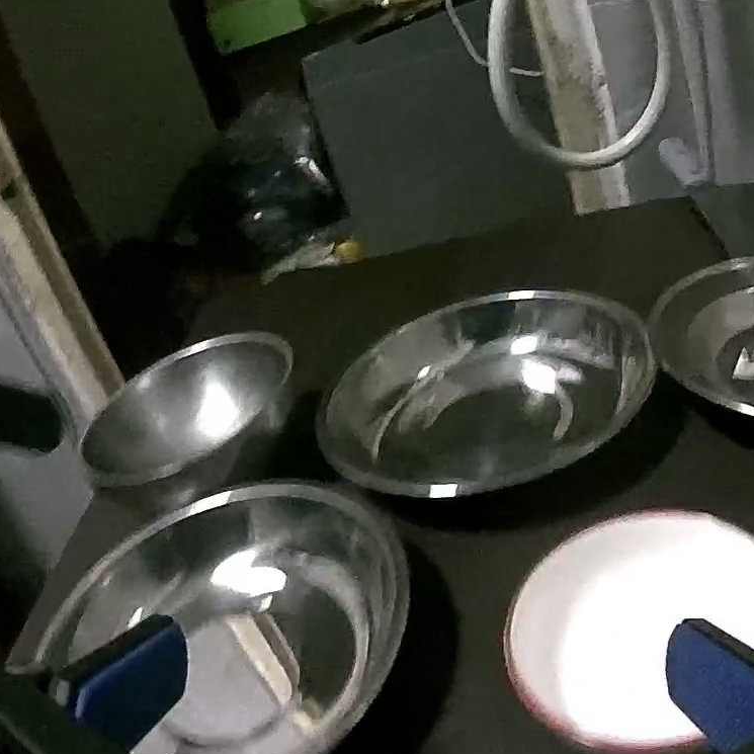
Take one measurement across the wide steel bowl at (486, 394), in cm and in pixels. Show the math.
True size: about 16.2 cm
Edges: (317, 440), (649, 348)
Size in the image = sqrt((649 - 317)^2 + (440 - 348)^2) = 345 px
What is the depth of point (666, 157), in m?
0.578
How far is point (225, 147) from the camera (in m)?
1.778
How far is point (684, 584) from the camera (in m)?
0.226
